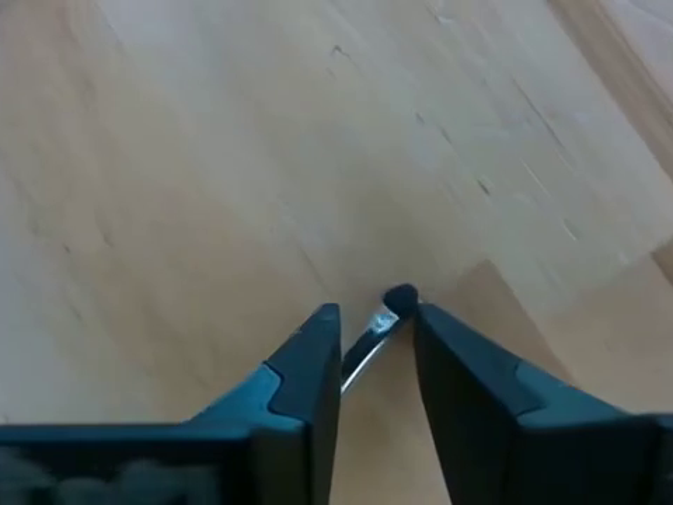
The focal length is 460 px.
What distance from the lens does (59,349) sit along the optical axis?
12.1 centimetres

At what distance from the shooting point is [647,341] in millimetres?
103

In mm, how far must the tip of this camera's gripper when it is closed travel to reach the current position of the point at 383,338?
3

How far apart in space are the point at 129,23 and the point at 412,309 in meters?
0.10

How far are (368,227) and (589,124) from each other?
2.19 inches

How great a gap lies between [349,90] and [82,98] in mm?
68

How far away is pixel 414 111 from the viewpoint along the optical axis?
4.19 inches

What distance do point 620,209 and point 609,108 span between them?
0.076ft

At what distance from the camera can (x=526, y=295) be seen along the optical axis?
10.6 centimetres

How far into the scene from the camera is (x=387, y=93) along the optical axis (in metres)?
0.11

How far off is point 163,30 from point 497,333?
4.32 inches

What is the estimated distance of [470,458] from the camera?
73mm

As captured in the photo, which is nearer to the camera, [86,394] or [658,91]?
[658,91]

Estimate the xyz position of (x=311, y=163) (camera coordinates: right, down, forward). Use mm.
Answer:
(-6, -22, 110)

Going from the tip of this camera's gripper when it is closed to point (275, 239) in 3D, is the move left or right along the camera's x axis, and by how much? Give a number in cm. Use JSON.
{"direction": "left", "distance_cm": 2.7}

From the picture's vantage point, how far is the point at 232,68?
111mm

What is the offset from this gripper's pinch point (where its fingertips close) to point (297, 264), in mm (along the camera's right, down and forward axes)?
(-21, -15, 3)

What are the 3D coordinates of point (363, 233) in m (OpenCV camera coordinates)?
(0.007, -0.005, 0.110)

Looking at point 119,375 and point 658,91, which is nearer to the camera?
point 658,91

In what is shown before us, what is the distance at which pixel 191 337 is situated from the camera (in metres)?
0.12

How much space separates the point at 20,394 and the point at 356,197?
0.345 ft

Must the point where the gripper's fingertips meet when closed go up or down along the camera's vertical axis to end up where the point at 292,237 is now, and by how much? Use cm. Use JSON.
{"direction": "up", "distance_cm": 2.1}

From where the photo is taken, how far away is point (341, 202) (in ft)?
0.36

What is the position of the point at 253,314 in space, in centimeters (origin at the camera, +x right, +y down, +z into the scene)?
(-2.1, 1.6, 11.4)
